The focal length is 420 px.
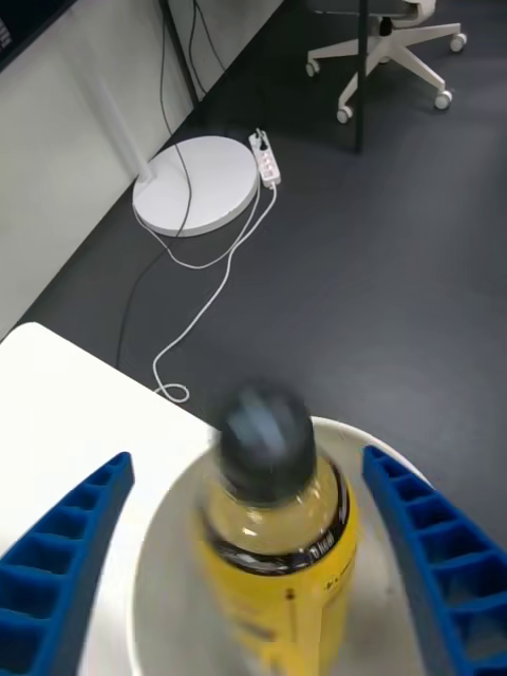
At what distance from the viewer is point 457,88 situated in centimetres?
180.0

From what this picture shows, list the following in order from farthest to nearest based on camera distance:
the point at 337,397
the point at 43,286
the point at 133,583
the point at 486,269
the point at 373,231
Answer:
the point at 43,286 > the point at 373,231 > the point at 486,269 > the point at 337,397 > the point at 133,583

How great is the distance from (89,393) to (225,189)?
131.8cm

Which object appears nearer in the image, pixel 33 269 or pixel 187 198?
pixel 33 269

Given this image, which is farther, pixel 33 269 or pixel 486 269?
pixel 33 269

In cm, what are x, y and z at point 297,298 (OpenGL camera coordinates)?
(16.6, 14.8, -143.0)

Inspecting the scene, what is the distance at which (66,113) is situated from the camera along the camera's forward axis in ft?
4.833

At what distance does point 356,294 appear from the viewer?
1396mm

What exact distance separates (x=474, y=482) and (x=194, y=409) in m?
0.806

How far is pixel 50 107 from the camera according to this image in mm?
1416

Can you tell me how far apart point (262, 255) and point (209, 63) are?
1192mm

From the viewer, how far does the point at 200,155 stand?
183.7cm

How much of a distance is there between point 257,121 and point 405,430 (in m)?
1.565

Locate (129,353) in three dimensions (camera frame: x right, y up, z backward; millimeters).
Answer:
(-417, -41, -1449)

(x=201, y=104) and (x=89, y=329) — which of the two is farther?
(x=201, y=104)

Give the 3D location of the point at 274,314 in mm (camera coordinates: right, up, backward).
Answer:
(85, 92, -1416)

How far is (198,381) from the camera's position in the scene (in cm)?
134.8

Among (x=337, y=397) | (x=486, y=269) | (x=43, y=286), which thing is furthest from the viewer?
(x=43, y=286)

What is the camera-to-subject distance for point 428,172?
159.8 cm

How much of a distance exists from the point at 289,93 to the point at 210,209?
84.3cm

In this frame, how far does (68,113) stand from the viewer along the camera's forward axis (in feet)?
4.858

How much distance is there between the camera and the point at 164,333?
146.3 cm

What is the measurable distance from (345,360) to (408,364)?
184 millimetres
